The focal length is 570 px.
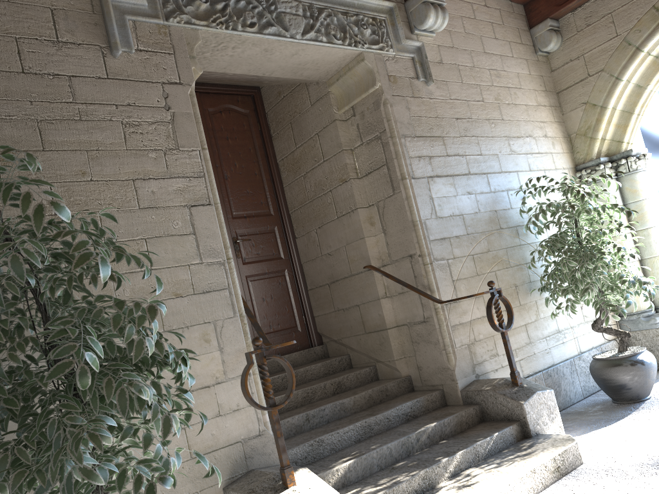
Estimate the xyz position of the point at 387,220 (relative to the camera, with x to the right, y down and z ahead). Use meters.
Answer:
(0.38, -0.34, 3.67)

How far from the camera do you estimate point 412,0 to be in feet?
12.4

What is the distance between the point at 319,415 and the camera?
10.6 feet

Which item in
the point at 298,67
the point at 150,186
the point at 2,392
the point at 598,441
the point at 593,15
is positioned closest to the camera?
the point at 2,392

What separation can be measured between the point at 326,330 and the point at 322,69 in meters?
1.82

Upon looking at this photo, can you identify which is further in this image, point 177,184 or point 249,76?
point 249,76

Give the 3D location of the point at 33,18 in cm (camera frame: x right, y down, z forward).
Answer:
(-124, -106, 238)

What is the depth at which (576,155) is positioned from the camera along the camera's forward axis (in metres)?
4.73

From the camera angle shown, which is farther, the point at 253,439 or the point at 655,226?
the point at 655,226

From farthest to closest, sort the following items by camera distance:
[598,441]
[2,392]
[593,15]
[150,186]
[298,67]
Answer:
[593,15], [298,67], [598,441], [150,186], [2,392]

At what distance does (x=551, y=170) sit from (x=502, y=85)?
0.77 metres

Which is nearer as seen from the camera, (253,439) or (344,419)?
(253,439)

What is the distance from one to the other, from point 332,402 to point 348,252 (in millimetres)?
1073

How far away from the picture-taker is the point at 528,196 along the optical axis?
166 inches

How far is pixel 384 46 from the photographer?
3599 millimetres

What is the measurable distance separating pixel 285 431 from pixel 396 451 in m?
0.62

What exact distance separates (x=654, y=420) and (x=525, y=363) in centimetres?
83

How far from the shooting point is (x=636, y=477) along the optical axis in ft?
8.16

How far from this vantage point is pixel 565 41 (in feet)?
15.3

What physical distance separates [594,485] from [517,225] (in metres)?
2.03

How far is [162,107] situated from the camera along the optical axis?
104 inches

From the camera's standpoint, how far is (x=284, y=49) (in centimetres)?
325

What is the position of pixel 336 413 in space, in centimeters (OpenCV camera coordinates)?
(4, 82, 331)
